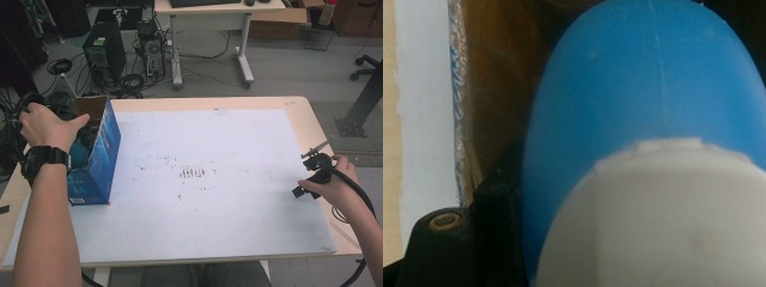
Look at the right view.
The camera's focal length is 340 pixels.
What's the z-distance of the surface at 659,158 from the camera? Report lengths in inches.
I'd estimate 2.7 in.
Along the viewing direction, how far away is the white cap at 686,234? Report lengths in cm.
Around 5.8 cm.
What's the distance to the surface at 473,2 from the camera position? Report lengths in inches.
Close to 4.1 in.
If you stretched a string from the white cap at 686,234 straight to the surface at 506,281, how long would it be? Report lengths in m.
Close to 0.053 m.
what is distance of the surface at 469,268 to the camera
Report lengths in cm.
Somewhere near 6.9 cm.
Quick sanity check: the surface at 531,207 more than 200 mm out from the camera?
no
